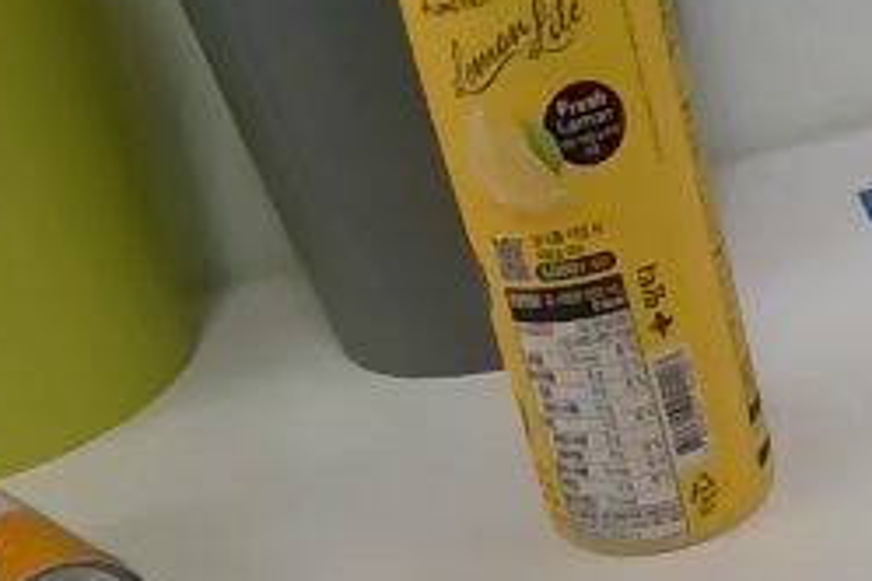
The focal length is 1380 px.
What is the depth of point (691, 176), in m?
0.333
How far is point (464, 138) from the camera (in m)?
0.325
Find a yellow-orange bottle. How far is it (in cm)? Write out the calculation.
Location: (537, 15)
Opposite edges: (446, 159), (689, 106)
Size in pixels = √((689 − 446)² + (159 − 106)²) = 249 px
Actual size ≈ 6.0 cm
Distance from the camera = focal length × actual size ÷ size in pixels = 1380 × 6.0 ÷ 249 = 33.3 cm
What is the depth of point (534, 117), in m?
0.315
